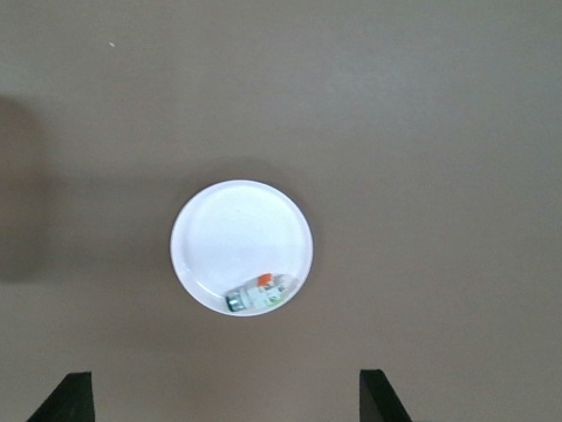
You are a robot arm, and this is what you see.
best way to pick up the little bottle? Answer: Grip gently across its body
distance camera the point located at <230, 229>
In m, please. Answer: 0.601 meters
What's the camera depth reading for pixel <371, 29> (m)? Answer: 0.559 meters
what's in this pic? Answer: A white round plate with a small clear vial-like bottle lying on it, on a plain grey-brown surface.
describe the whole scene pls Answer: Top-down view of a plain grey-brown surface with a round white plate near the middle. A small bottle with a white, orange and green label lies on its side near the plate's lower edge. Two dark gripper tips poke in at the bottom of the frame, and there are soft shadows on the left.
